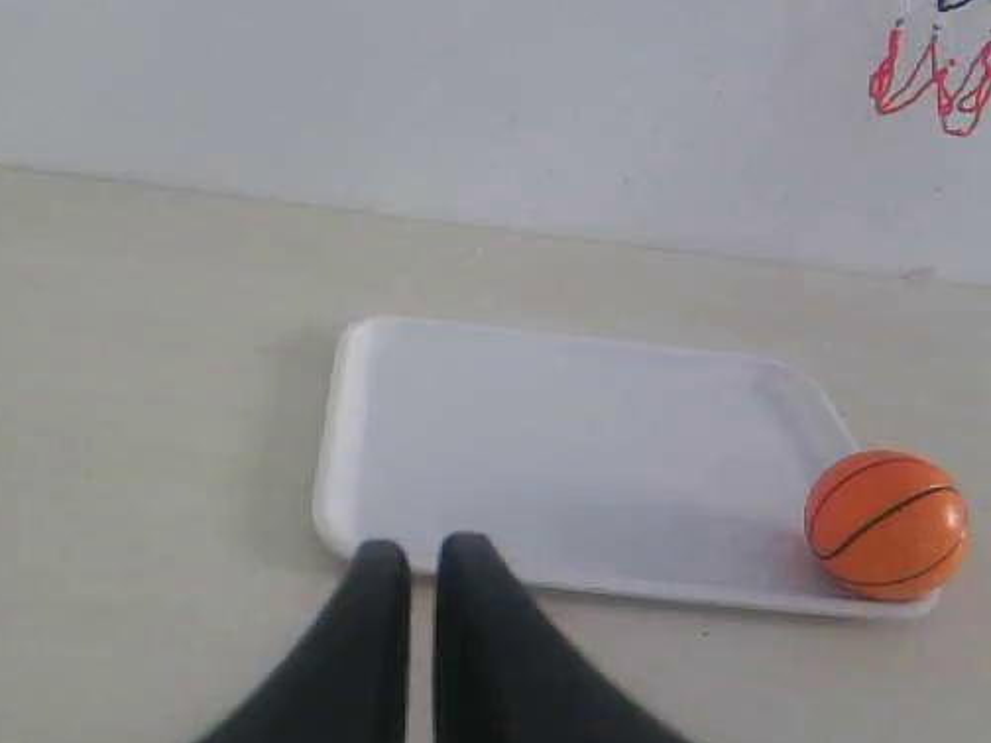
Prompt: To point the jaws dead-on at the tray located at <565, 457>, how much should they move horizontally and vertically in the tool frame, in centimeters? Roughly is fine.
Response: It's 7 cm right and 12 cm down.

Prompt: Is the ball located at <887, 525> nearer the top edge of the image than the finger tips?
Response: Yes.

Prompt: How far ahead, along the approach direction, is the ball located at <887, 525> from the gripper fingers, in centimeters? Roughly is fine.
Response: 23 cm forward.

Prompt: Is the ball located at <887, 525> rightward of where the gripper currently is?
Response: Yes.

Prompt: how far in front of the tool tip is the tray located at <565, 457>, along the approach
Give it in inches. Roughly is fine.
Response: About 13 in along the axis.

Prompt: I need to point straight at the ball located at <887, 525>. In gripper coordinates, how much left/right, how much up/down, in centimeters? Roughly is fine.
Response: Move the gripper 17 cm right and 11 cm down.

